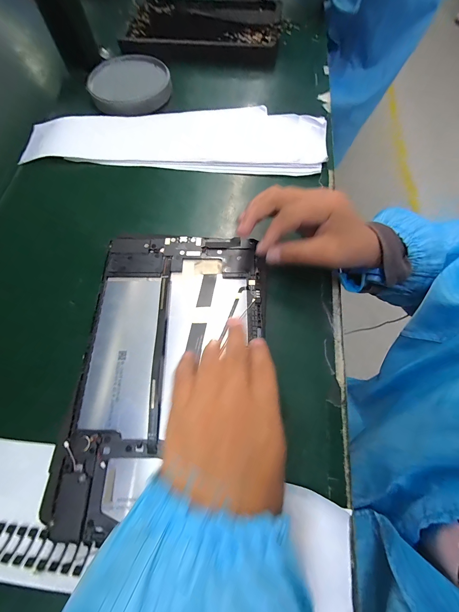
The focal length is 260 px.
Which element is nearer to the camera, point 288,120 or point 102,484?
point 102,484

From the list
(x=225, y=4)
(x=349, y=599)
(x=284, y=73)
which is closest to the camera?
(x=349, y=599)

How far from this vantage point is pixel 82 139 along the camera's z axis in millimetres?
352

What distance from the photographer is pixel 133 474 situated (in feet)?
0.615

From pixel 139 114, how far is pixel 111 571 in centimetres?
44.0

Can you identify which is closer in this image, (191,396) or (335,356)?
(191,396)

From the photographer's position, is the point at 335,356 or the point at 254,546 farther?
the point at 335,356

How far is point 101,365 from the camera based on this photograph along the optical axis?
0.710ft

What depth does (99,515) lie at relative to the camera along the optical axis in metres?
0.178

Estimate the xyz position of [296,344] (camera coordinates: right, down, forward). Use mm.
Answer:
(60, 35, 236)

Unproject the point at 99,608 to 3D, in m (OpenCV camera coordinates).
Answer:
(-0.051, 0.119, 0.103)

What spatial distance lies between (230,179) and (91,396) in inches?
10.64

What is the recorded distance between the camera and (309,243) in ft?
0.685

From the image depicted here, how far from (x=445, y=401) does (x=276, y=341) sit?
125 millimetres

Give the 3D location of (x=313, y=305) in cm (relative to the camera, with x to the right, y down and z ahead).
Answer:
(8.1, -0.1, 25.0)

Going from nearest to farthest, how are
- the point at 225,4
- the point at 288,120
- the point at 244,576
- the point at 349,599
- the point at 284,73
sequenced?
the point at 244,576, the point at 349,599, the point at 288,120, the point at 284,73, the point at 225,4

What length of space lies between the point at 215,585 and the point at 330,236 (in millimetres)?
211

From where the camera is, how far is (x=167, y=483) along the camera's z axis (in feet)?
0.415

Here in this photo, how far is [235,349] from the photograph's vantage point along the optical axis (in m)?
0.172

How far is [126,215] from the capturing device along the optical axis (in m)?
0.296

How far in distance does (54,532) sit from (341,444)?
212 mm

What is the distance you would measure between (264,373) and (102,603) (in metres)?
0.121

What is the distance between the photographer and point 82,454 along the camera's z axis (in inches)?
7.53
